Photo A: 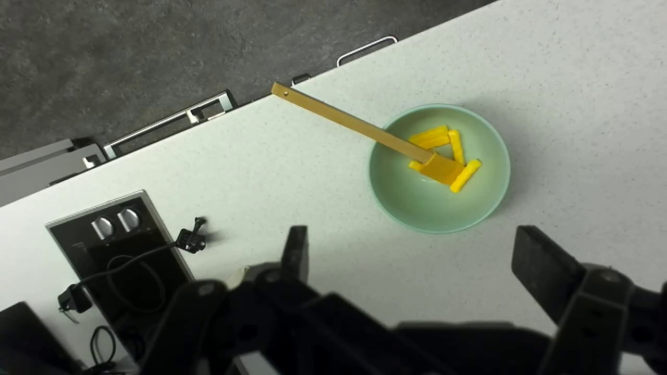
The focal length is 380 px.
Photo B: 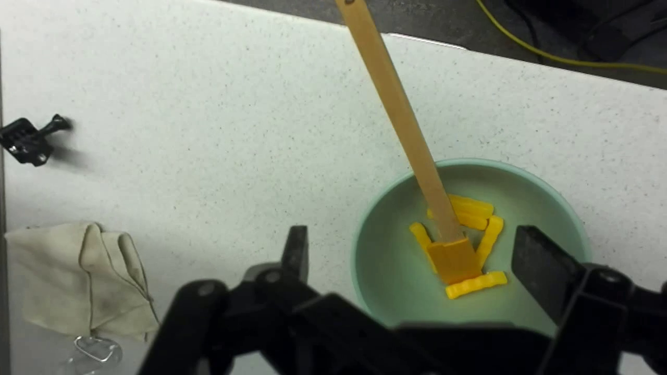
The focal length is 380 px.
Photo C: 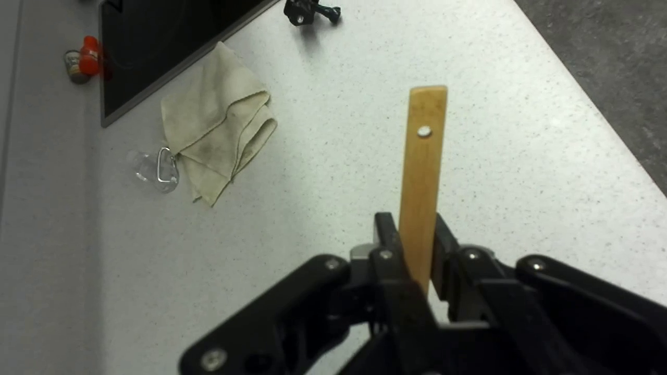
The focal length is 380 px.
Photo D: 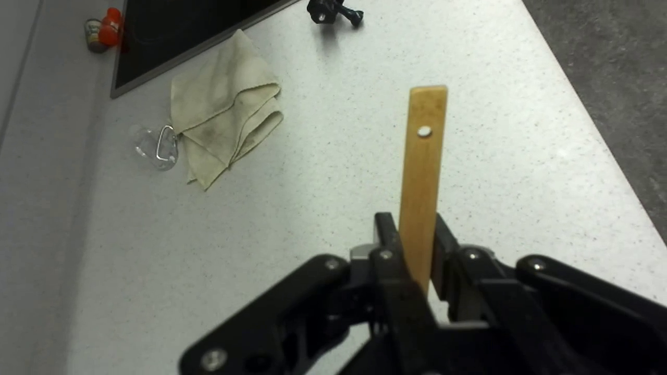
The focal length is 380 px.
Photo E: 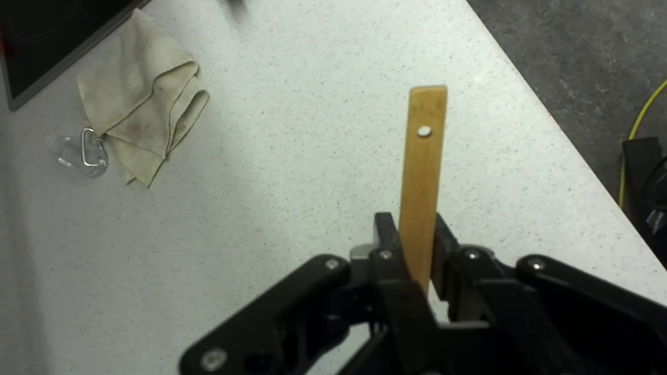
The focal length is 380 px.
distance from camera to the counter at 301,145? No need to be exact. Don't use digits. thirty-seven centimetres
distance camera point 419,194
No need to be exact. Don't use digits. fourteen centimetres
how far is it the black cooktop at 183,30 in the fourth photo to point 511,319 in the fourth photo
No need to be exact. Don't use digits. sixty-four centimetres
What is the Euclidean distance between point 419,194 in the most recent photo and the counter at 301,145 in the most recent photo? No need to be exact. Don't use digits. twenty-five centimetres
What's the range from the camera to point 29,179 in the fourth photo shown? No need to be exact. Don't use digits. fifty-two centimetres
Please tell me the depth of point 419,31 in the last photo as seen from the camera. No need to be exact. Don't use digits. thirty-five centimetres
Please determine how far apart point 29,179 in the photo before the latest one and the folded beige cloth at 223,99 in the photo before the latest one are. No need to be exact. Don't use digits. twenty-nine centimetres
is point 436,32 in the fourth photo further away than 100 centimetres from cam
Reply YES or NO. NO
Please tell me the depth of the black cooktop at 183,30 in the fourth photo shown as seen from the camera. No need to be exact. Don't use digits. fifty-nine centimetres
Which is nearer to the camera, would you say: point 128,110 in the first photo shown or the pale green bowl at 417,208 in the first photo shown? the pale green bowl at 417,208 in the first photo shown
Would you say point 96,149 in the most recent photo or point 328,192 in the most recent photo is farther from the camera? point 96,149 in the most recent photo
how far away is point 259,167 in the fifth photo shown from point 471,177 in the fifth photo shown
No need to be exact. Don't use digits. twenty centimetres
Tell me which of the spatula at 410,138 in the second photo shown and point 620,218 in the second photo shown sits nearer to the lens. the spatula at 410,138 in the second photo shown
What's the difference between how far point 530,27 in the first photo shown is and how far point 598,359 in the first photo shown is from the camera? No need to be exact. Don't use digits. thirty-seven centimetres
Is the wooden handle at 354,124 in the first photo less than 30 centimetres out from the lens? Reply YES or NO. NO
